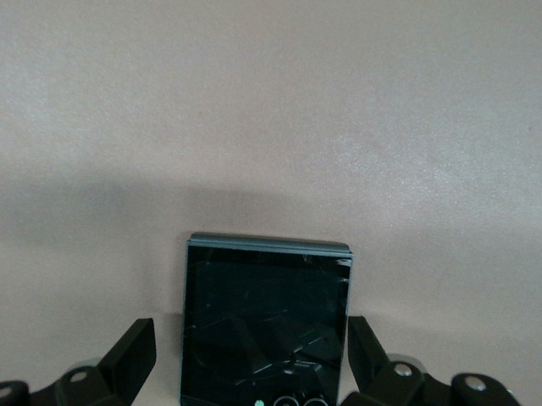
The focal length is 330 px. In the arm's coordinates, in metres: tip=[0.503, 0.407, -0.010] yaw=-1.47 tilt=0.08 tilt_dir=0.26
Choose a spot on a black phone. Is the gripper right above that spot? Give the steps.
Black phone: pixel (267, 314)
Where the gripper would land: (251, 323)
Gap right in the picture ~ 0.008 m
Gap up in the picture ~ 0.014 m
Picture right, in the arm's axes = (cos(yaw), sin(yaw)) = (cos(-1.47), sin(-1.47)) = (0.101, -0.995)
Picture up, in the arm's axes = (-sin(yaw), cos(yaw)) = (0.995, 0.101)
Move = gap right * picture right + gap up * picture up = 0.008 * (0.101, -0.995) + 0.014 * (0.995, 0.101) = (0.015, -0.007) m
New position = tip + move = (0.503, 0.407) + (0.015, -0.007) = (0.518, 0.400) m
Distance to move = sqrt(0.015**2 + (-0.007)**2) = 0.017 m
Lined up (within 0.02 m)? 0.017 < 0.02, so yes
